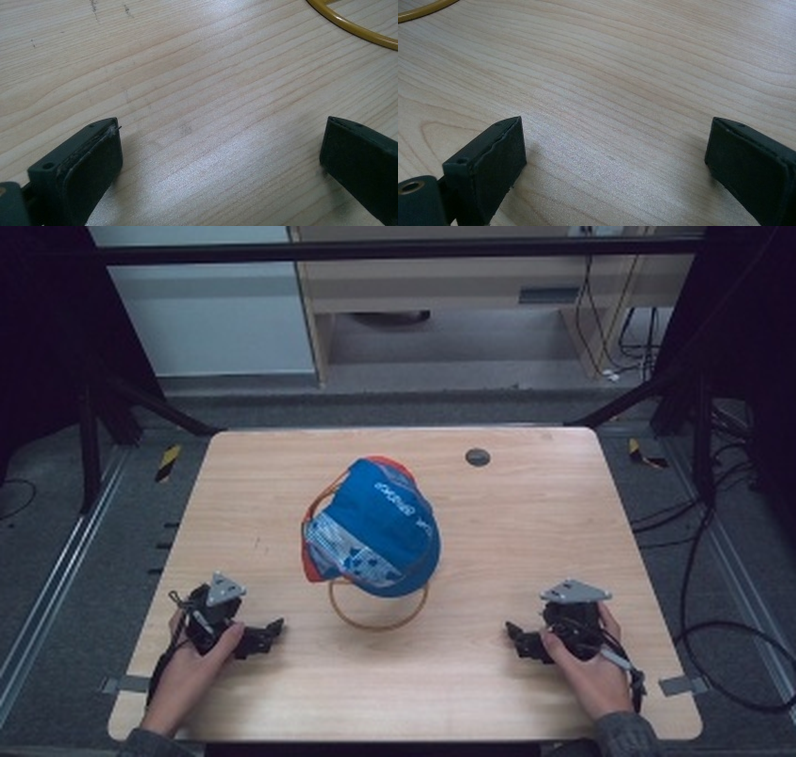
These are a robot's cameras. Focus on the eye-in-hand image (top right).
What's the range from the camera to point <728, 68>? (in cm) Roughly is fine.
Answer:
13 cm
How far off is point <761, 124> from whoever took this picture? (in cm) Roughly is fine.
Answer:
11 cm
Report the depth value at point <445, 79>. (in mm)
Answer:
121 mm
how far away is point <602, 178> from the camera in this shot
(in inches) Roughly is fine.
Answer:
4 in
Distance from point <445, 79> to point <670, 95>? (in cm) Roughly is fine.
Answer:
13 cm
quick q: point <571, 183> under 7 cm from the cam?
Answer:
no
